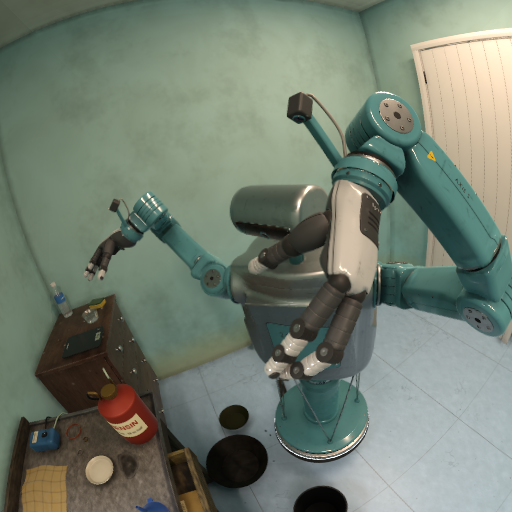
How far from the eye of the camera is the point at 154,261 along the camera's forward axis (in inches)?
59.35

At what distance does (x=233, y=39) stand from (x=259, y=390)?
7.375ft

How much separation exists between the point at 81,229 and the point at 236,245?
3.178ft

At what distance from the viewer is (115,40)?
3.246 feet

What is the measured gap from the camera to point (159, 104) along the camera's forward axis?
1.24m

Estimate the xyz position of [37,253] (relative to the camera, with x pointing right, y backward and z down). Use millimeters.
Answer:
(-1285, -1180, -15)

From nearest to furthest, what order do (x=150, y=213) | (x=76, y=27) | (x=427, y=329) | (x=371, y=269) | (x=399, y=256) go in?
(x=371, y=269) < (x=150, y=213) < (x=76, y=27) < (x=427, y=329) < (x=399, y=256)

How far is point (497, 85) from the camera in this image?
32.37 inches

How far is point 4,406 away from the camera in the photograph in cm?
52.7

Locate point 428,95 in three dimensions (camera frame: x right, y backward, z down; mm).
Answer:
(1182, -1301, -1100)

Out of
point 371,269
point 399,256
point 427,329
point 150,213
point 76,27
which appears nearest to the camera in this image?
point 371,269

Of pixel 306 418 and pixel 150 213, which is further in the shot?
pixel 306 418

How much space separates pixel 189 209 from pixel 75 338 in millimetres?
953

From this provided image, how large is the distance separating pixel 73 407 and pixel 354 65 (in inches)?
114.62

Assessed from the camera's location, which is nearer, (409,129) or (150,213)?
(409,129)

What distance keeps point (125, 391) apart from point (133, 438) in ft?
0.49

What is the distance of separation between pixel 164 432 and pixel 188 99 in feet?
5.22

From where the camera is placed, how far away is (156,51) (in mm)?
1114

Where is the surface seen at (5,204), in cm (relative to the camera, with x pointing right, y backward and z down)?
(-134.9, -94.6, -27.7)

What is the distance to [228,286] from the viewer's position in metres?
0.68

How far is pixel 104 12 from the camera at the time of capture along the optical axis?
88.0cm

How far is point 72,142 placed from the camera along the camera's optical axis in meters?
1.10

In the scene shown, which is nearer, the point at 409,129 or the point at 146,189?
the point at 409,129
